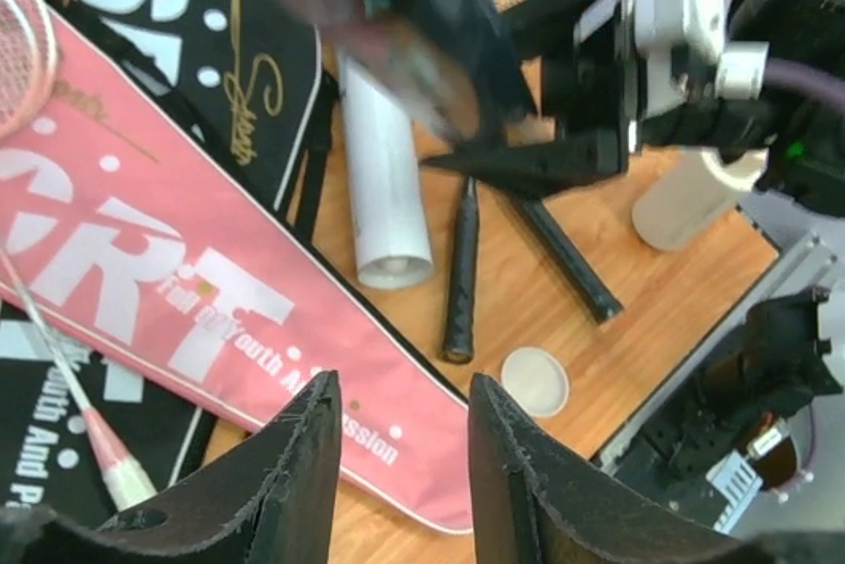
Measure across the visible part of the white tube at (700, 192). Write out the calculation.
Real size ≈ 6.7 cm
Edges: (675, 165), (720, 214)
Size in the image = sqrt((720 - 675)^2 + (214 - 165)^2) = 67 px
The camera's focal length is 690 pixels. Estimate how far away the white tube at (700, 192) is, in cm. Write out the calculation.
Depth = focal length * real size / size in the image = 690 * 6.7 / 67 = 69.0 cm
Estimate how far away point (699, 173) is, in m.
0.669
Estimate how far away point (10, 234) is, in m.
0.506
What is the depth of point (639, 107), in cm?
34.7
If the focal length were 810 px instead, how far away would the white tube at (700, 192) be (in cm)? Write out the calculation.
Depth = focal length * real size / size in the image = 810 * 6.7 / 67 = 81.0 cm
